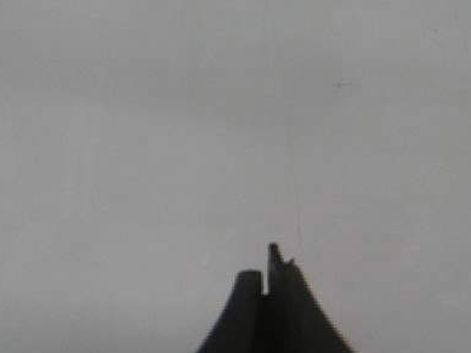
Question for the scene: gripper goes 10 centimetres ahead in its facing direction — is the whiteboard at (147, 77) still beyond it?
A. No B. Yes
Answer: B
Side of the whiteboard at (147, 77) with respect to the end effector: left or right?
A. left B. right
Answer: A
